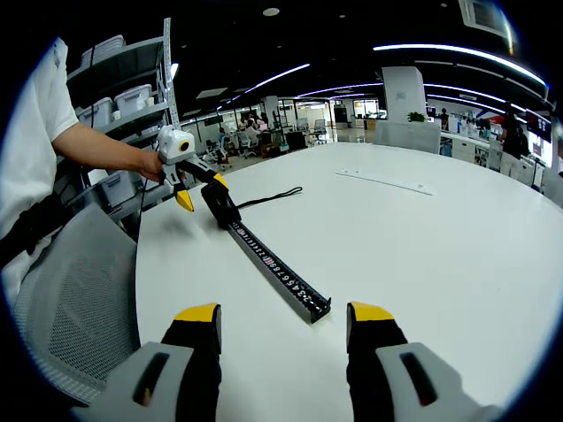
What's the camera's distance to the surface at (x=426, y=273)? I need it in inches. around 6.7 inches
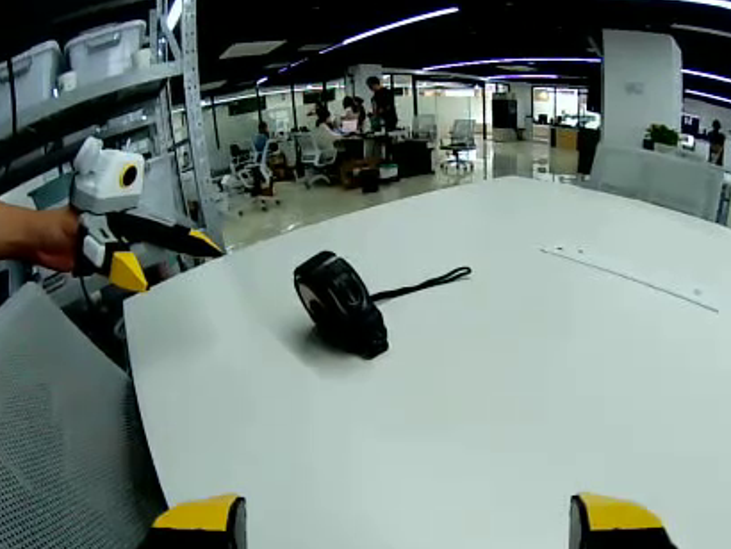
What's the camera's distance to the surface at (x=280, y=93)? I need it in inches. around 221.3 inches
